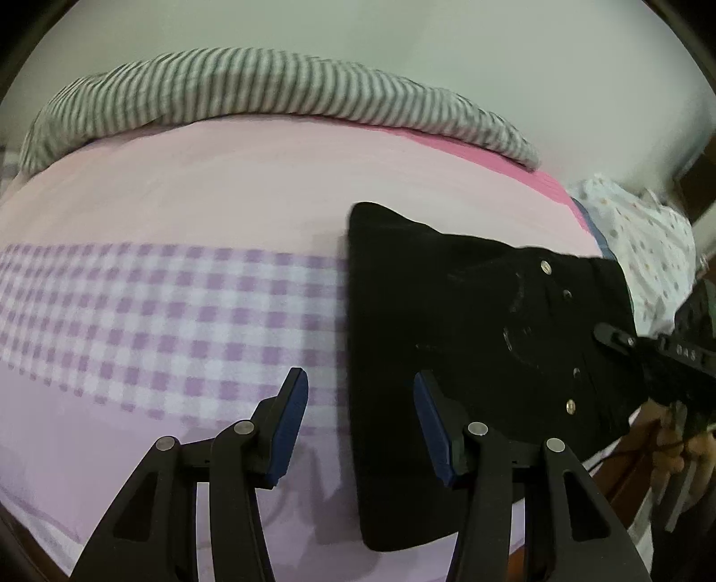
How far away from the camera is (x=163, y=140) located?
0.24 m

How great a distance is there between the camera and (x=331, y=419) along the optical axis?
0.547 ft

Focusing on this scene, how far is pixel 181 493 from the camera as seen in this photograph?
5.0 cm

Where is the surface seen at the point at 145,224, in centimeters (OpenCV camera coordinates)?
(-19.5, -7.2, 18.8)

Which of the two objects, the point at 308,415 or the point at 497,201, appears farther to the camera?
the point at 497,201

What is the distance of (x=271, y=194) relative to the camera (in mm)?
240

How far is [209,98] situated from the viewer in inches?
9.35

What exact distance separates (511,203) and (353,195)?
270mm

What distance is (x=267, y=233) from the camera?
21.8 cm

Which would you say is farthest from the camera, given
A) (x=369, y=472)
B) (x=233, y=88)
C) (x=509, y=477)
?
(x=233, y=88)

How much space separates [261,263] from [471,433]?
0.19m

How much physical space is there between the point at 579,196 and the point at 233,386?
0.99m

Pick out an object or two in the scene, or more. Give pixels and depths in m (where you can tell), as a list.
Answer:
- black pants (483, 323): 0.185 m
- grey-striped bolster (269, 94): 0.263 m
- spotted cloth (645, 233)

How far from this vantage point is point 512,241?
0.32 metres

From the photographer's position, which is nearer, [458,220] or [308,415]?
[308,415]

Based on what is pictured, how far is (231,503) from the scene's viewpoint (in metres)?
0.04

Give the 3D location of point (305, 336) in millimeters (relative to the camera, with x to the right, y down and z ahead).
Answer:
(-37, 24, 188)

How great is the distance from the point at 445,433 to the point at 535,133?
0.75 meters
